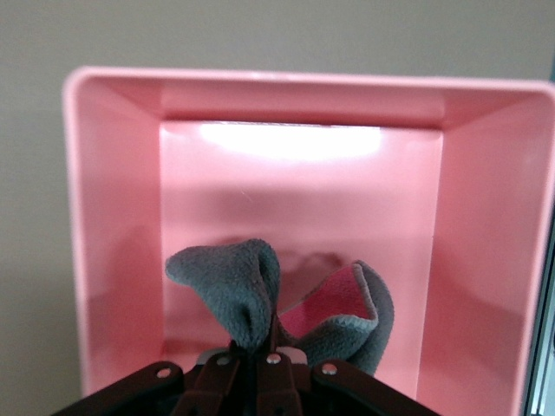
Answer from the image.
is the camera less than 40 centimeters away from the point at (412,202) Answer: Yes
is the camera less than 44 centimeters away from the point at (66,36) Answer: Yes
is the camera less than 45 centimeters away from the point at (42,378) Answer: Yes
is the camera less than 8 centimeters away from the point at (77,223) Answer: No
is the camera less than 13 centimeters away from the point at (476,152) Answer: No
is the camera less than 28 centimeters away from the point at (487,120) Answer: Yes
